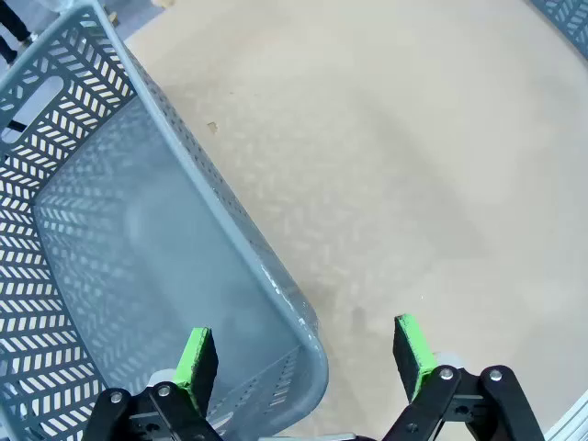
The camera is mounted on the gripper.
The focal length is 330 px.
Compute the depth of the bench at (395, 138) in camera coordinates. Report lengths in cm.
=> 25.5 cm.
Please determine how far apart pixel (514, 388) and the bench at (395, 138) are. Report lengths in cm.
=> 21.6 cm.
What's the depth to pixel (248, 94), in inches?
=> 11.0 in.
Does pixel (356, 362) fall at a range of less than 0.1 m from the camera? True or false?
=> False.
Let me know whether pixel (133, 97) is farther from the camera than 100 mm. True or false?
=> True.
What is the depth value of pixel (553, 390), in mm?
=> 197 mm.
